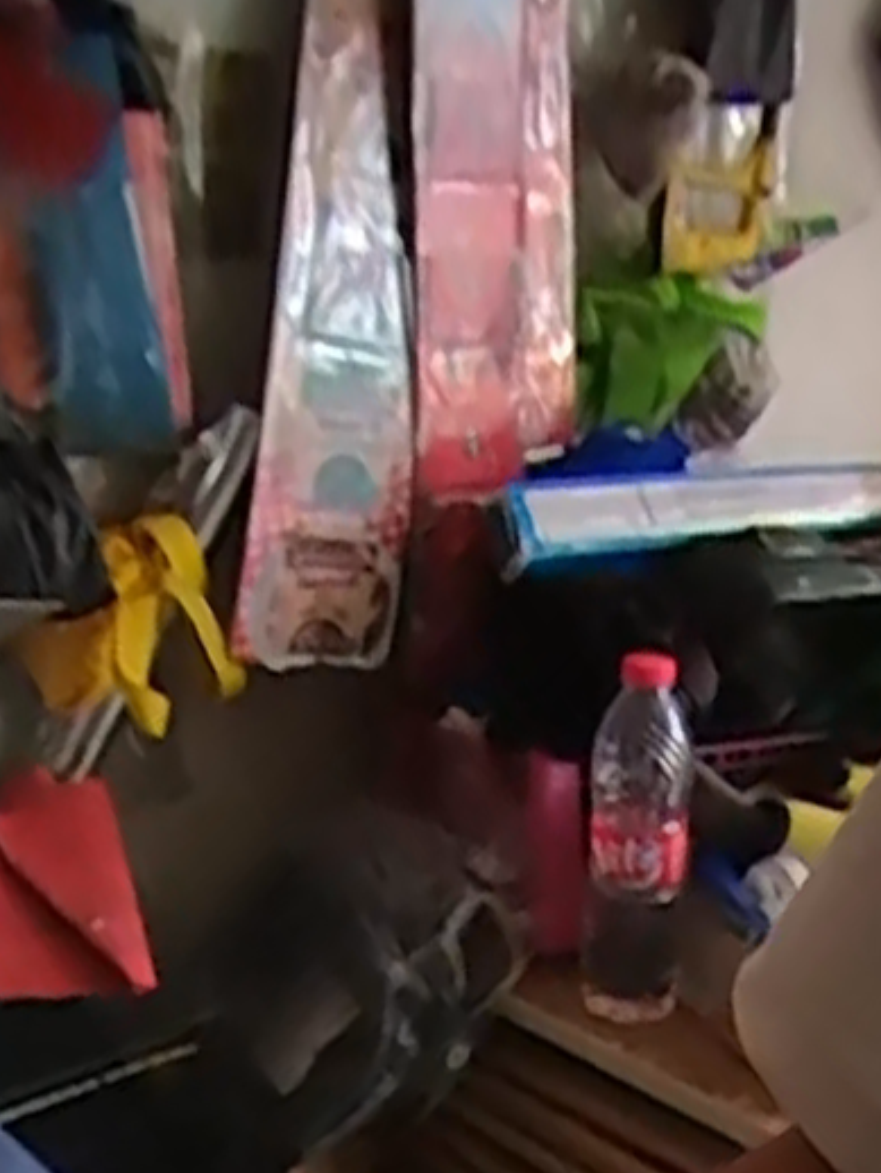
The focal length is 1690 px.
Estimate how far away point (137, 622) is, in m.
1.028
